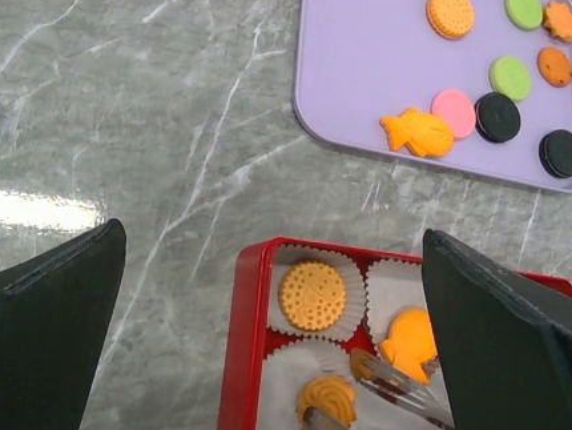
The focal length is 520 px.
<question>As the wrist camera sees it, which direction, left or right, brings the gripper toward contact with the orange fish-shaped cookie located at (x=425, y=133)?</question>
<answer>Right</answer>
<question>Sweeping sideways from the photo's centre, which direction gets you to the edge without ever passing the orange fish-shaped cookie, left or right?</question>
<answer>Left</answer>
